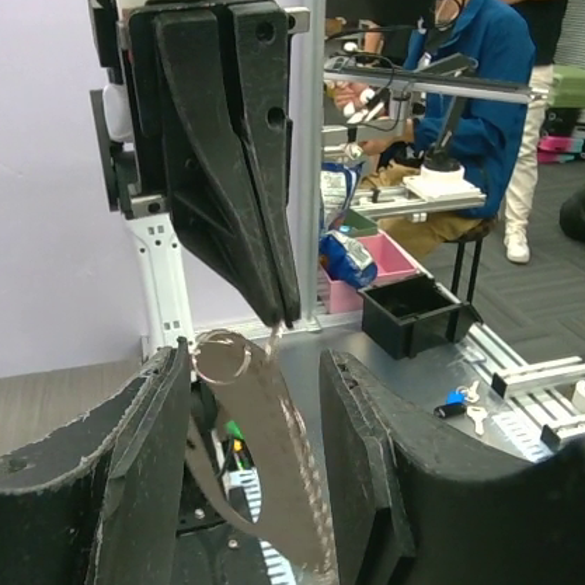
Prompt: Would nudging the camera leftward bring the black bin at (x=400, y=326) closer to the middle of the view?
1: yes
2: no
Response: 2: no

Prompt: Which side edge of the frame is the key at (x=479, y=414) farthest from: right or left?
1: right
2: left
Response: 2: left

